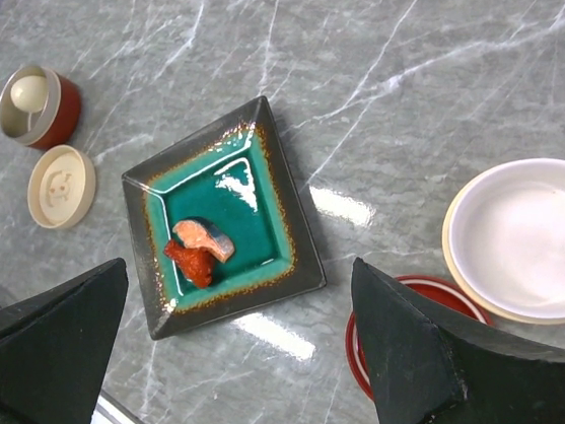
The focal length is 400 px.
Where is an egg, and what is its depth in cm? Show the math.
Position in the image: (30, 89)
Edges: (28, 76), (28, 112)
Span in pixels = 112 - 76 = 36 px
Real span ≈ 4.9 cm
Distance from the camera = focal length * real span / span in pixels = 400 * 4.9 / 36 = 54.4 cm
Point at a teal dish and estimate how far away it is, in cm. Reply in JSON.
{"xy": [226, 175], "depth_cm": 43.7}
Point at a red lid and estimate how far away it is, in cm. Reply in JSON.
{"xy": [431, 287], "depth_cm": 33.3}
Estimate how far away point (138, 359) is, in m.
0.466
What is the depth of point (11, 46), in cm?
68.8
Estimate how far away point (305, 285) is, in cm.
36.3
